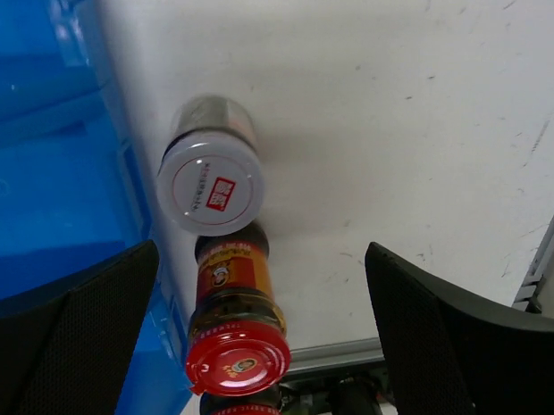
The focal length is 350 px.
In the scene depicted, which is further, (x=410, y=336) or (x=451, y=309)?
(x=410, y=336)

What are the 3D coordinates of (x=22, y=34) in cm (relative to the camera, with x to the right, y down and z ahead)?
(-16.1, -11.0, 22.0)

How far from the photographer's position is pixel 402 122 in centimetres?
29.5

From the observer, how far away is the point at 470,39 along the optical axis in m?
0.267

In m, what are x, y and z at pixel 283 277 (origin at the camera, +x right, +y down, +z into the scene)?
(0.007, 0.073, 0.365)

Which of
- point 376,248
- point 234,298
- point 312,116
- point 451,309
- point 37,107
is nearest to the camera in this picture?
point 451,309

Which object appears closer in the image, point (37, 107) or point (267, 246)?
point (37, 107)

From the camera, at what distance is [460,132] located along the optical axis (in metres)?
0.307

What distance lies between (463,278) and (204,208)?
34.3 cm

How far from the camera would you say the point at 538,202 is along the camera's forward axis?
14.30 inches

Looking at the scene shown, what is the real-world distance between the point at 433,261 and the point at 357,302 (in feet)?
0.315

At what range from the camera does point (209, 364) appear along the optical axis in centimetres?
20.9

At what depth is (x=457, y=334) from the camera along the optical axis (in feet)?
0.243

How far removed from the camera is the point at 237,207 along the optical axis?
20.3cm

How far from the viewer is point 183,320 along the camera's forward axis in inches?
14.32

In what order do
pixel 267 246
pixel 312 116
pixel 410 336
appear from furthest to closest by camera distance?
pixel 267 246
pixel 312 116
pixel 410 336

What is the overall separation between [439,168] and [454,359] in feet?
0.920

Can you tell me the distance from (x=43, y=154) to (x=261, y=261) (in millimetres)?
184

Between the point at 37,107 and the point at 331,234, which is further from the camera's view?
the point at 331,234

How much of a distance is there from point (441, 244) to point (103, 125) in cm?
33.9

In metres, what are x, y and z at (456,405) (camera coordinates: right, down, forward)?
(0.040, 0.044, 0.077)

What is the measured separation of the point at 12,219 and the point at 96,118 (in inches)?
6.00

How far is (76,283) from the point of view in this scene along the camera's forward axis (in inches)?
3.77
